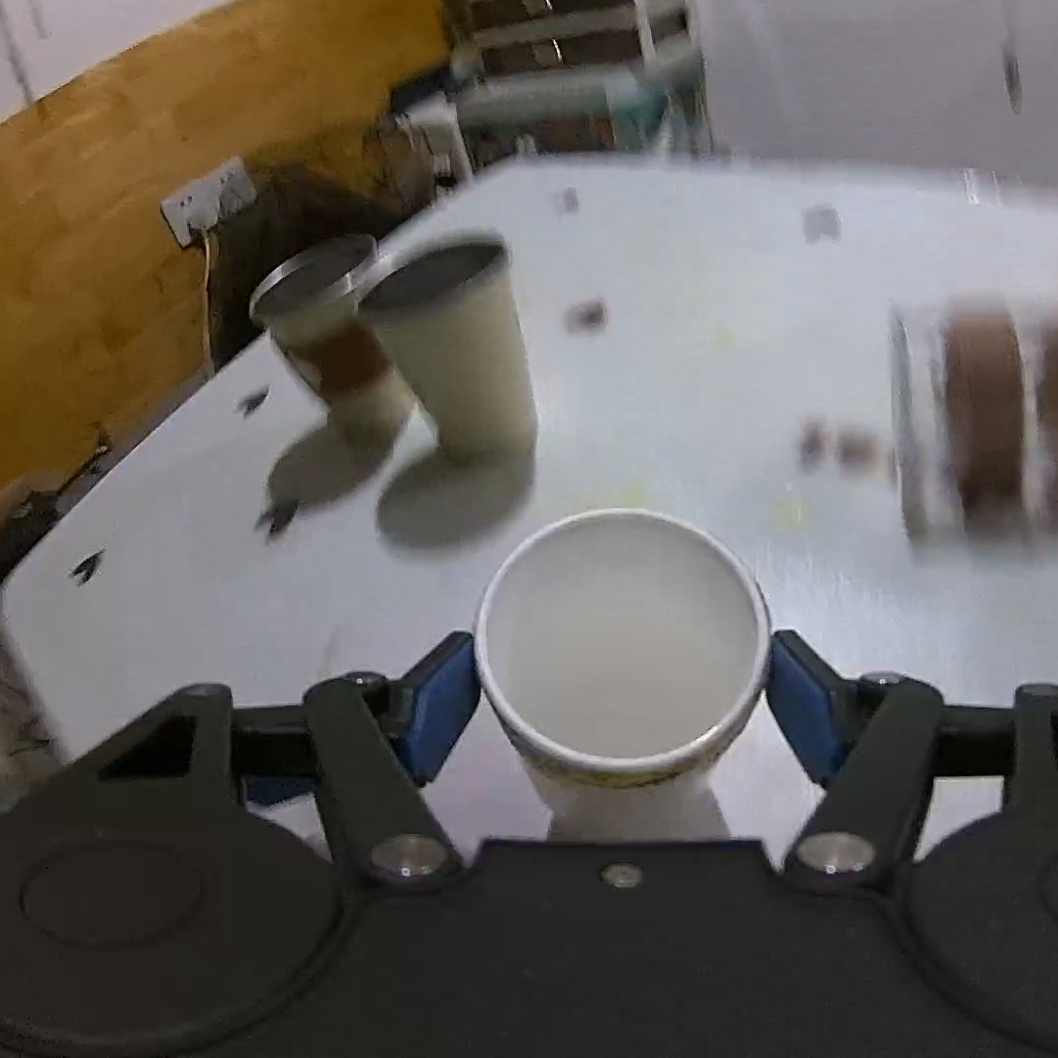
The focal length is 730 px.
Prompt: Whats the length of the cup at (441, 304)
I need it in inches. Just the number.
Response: 4.8

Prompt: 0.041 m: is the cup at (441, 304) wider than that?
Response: Yes

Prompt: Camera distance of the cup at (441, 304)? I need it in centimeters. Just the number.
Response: 32.9

